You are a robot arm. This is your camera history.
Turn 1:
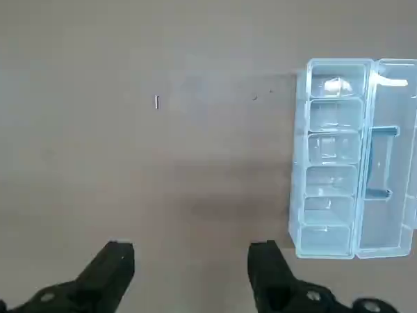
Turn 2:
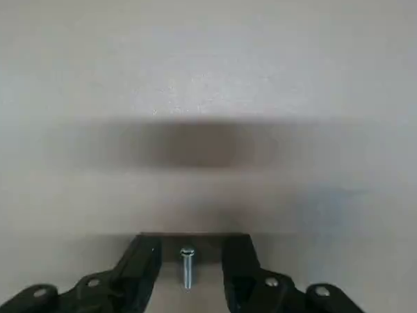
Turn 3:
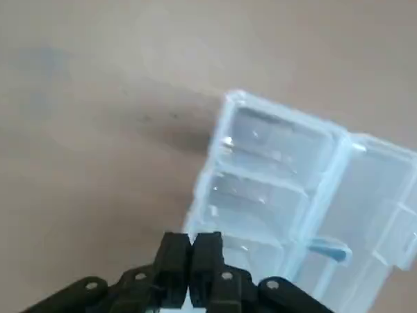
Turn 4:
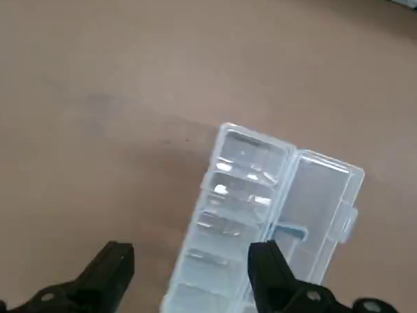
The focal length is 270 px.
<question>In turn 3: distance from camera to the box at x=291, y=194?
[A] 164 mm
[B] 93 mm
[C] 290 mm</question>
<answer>[C] 290 mm</answer>
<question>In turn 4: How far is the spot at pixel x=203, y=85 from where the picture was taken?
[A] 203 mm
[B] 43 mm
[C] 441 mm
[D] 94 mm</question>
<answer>[C] 441 mm</answer>
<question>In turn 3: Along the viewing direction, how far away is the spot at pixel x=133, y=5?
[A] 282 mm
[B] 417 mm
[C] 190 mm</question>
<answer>[A] 282 mm</answer>
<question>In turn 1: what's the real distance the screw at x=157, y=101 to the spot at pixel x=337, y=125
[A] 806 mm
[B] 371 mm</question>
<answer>[B] 371 mm</answer>
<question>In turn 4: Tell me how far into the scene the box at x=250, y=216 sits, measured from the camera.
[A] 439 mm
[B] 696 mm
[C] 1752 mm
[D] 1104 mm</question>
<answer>[A] 439 mm</answer>
